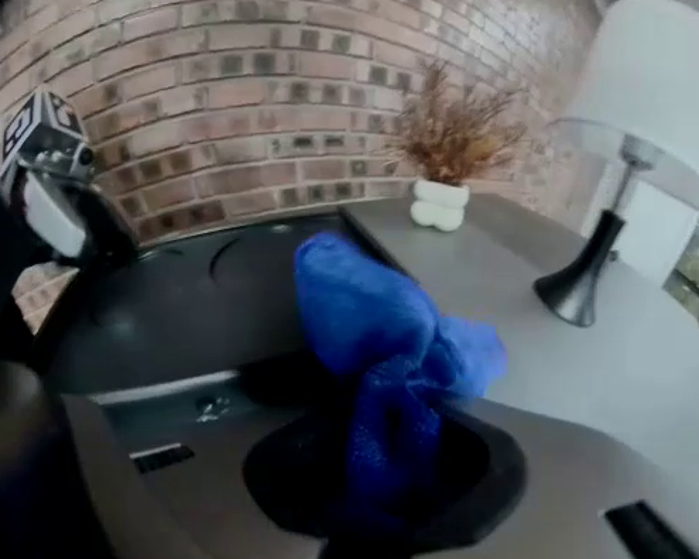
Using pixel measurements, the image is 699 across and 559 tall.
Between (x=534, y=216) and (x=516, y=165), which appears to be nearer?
(x=534, y=216)

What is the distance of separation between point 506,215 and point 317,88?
1.833ft

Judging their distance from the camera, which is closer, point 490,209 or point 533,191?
point 490,209

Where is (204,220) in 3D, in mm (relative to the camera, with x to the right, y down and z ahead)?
(-348, -136, 460)

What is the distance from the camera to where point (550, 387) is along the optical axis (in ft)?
0.399

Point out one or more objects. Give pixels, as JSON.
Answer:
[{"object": "cloth", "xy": [380, 347]}]

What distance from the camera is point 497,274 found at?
0.250 meters

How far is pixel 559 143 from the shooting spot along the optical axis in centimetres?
76.1

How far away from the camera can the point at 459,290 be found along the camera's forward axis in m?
0.227

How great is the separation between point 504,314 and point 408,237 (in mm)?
188

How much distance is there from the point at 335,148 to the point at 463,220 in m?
0.354

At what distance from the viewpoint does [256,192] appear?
47.6cm

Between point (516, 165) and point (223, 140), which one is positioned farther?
point (516, 165)

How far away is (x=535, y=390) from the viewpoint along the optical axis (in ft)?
0.403

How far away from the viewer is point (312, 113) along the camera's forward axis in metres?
0.416

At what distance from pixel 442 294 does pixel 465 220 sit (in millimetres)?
269

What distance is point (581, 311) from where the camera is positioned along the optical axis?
16.4 centimetres

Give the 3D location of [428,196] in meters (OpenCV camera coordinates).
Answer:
(0.130, -0.140, 0.325)
